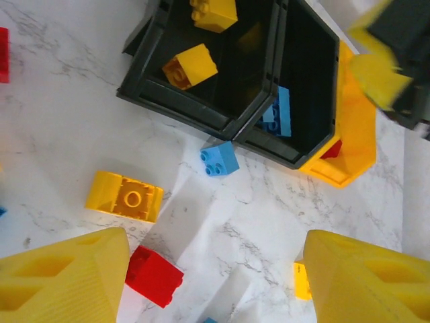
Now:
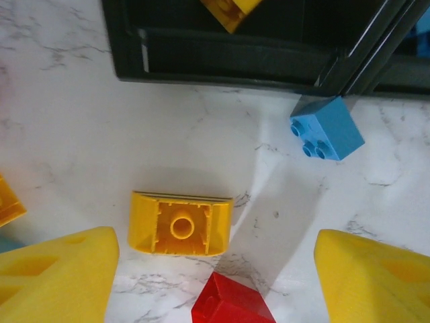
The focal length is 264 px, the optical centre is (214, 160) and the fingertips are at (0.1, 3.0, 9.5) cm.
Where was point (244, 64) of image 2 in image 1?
[188, 110]
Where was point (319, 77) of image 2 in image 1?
[221, 127]
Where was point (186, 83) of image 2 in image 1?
[155, 111]
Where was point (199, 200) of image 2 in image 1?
[147, 183]
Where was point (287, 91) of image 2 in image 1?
[205, 131]
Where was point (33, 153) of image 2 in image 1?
[24, 127]
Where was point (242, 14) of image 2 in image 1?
[190, 85]
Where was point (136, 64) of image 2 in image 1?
[135, 91]
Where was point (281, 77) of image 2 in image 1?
[204, 122]
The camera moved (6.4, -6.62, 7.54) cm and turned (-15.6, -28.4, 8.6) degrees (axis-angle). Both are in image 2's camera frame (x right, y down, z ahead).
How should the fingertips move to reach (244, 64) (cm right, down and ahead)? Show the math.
Same point in image 1: (188, 110)
Lens distortion: small
Corrected for the turn = (188, 110) rotated by (15.6, 28.4, -8.6) degrees = (314, 15)
Shift in x = 314 - 244 = 70 px
Pixels from centre = 314 - 214 = 100 px
Depth = (focal length * move right - pixels from centre * move ahead) / shift = (264 * 6.4 - 100 * 7.54) / 70 = (1689.6 - 754) / 70 = 935.6 / 70 = 13.4 cm
Right of the camera = (x - centre x) * depth / focal length = (244 - 214) * 13.4 / 264 = 1.5 cm
Down from the camera = (y - centre y) * depth / focal length = (64 - 160) * 13.4 / 264 = -4.9 cm
Offset = (right, down, depth) - fingertips = (1.5, -4.9, 13.4) - (0.1, 3.0, 9.5) = (1.4, -7.9, 3.9) cm
Would the fingertips close on that exact spot? no
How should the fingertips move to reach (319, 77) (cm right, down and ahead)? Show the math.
Same point in image 1: (221, 127)
Lens distortion: small
Corrected for the turn = (221, 127) rotated by (15.6, 28.4, -8.6) degrees = (360, 24)
Shift in y = 24 - 77 = -53 px
Pixels from centre = 24 - 160 = -136 px
Depth = (focal length * move down - pixels from centre * move ahead) / shift = (264 * (-6.62) - (-136) * 7.54) / (-53) = (-1747.68 - (-1025.44)) / (-53) = -722.24 / (-53) = 13.6 cm
Right of the camera = (x - centre x) * depth / focal length = (319 - 214) * 13.6 / 264 = 5.4 cm
Down from the camera = (y - centre y) * depth / focal length = (77 - 160) * 13.6 / 264 = -4.3 cm
Offset = (right, down, depth) - fingertips = (5.4, -4.3, 13.6) - (0.1, 3.0, 9.5) = (5.3, -7.3, 4.1) cm
Would the fingertips close on that exact spot? no
